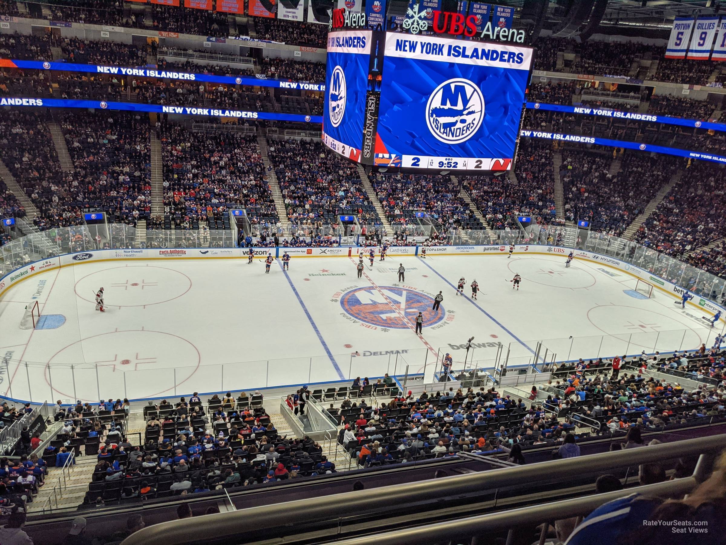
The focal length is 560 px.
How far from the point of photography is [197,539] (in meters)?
1.54

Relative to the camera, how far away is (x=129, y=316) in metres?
25.4

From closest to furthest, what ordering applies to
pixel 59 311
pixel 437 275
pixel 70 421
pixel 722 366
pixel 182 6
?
1. pixel 70 421
2. pixel 722 366
3. pixel 59 311
4. pixel 437 275
5. pixel 182 6

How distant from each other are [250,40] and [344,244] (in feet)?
60.2

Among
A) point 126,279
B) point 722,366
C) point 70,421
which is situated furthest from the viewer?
point 126,279

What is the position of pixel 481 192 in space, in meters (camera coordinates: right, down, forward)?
(10.02, -6.76, 47.62)

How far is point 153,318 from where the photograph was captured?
25328 mm

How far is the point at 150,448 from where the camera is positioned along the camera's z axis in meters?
13.8

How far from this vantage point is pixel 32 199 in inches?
1359

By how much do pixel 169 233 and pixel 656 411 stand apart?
27618 millimetres

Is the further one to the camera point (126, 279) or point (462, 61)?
point (126, 279)

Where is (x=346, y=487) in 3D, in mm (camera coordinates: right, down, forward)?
(-107, 1417, 3729)

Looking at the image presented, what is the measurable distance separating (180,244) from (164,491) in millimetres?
24925

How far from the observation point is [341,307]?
2881cm

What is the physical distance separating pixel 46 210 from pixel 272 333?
18224mm

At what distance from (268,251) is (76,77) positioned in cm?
2047

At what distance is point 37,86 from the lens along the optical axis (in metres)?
38.2

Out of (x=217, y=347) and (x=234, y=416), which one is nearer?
(x=234, y=416)

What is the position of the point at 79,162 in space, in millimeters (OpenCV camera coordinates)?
(-19101, -7434, 38031)

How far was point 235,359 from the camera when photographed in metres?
22.3

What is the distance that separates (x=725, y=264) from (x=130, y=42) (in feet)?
154

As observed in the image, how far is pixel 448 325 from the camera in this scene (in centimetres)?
2769
